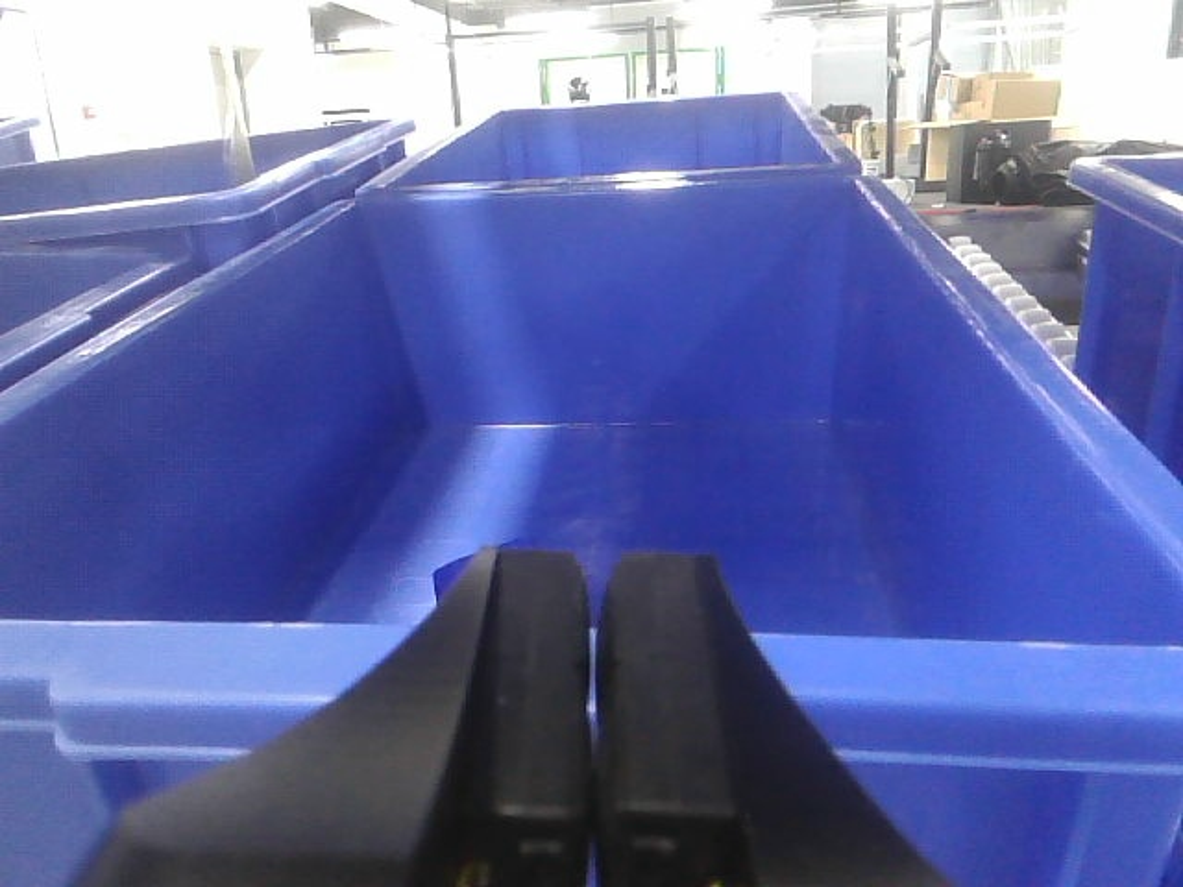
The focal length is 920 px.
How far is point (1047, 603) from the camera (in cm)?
25.3
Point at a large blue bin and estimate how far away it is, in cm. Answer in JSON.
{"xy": [688, 137], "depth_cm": 93.4}
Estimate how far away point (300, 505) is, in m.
0.497
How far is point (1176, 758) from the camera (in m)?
0.154
